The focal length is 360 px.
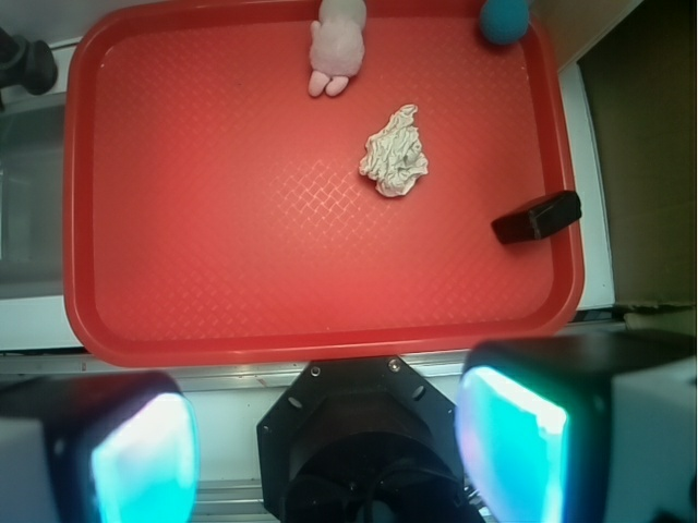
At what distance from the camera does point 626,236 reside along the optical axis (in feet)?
0.964

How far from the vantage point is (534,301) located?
0.982 ft

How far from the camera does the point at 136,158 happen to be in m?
0.308

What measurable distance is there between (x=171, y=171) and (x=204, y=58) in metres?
0.108

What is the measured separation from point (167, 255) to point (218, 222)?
52mm

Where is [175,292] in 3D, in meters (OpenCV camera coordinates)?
(-0.132, 0.022, 0.300)

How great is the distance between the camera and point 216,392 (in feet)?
0.982

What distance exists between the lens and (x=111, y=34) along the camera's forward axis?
1.008 feet

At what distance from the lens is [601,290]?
0.305 m

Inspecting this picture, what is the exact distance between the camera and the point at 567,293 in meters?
0.286

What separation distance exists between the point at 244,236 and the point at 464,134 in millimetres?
210

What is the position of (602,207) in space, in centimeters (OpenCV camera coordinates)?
(24.5, -5.3, 30.9)

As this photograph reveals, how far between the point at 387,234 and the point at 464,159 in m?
0.095

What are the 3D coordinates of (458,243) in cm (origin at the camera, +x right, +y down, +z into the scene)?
(10.8, -2.0, 30.3)

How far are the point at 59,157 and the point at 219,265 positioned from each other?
0.623ft

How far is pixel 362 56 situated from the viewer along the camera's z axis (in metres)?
0.305

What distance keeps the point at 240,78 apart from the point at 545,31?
27.7cm

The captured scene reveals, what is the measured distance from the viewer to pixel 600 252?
0.307 meters
